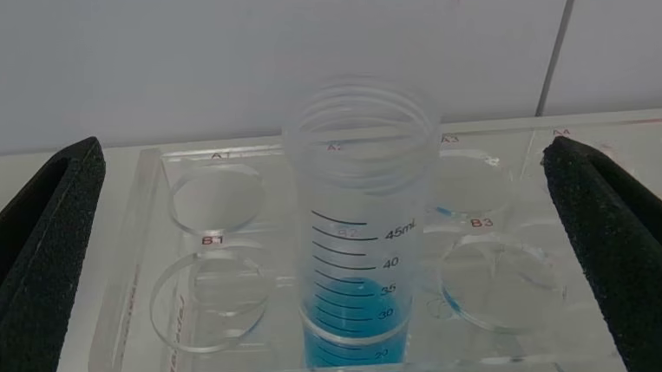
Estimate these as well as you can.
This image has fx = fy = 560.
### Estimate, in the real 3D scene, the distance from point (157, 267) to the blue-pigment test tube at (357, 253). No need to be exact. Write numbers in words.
one hundred forty-seven millimetres

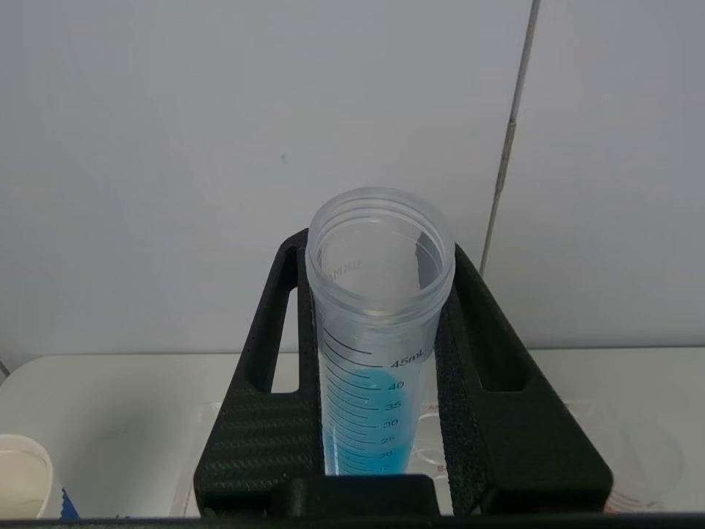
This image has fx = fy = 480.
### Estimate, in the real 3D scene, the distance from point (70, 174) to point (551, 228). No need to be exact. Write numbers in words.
three hundred seven millimetres

